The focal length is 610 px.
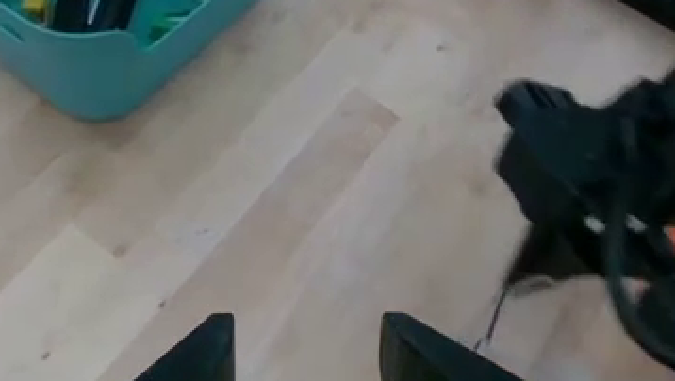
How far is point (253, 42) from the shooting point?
547 millimetres

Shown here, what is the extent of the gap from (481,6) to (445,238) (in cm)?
26.5

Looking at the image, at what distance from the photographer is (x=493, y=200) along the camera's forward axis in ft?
1.725

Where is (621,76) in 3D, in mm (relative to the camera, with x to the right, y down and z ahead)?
(266, -107, 632)

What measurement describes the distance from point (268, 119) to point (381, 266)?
15.3 centimetres

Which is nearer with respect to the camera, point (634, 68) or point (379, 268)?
point (379, 268)

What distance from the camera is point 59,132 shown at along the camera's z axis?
45.7 cm

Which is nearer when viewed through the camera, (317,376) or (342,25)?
(317,376)

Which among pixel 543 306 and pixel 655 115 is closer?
pixel 655 115

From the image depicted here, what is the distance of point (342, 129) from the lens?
523 mm

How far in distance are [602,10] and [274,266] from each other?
45.2cm

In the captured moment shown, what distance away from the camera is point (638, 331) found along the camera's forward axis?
30.1 cm

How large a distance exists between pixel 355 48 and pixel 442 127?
10.7 centimetres

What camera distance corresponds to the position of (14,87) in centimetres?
46.6

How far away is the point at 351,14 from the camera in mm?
591

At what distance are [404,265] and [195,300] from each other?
16.2 cm

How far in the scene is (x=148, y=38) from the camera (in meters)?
0.517

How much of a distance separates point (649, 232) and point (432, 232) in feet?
0.616

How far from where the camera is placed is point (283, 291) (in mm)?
441

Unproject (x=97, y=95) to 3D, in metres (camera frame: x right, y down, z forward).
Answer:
(-0.175, -0.070, 0.429)

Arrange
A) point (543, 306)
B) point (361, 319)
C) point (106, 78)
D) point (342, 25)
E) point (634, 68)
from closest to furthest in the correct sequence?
point (106, 78), point (361, 319), point (543, 306), point (342, 25), point (634, 68)

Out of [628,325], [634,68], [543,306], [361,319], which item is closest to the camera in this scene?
[628,325]

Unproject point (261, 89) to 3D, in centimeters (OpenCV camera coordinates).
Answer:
(-6.7, -8.6, 52.3)
